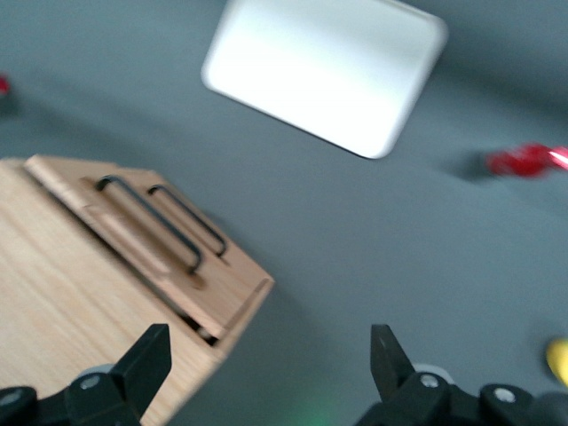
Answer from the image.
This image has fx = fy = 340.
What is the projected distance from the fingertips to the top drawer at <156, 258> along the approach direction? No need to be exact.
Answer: About 216 millimetres
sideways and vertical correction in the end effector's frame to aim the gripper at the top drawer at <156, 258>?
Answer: Left 135 millimetres, then down 24 millimetres
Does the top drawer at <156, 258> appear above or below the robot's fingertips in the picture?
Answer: Above
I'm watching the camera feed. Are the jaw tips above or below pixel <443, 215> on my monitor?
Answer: Below
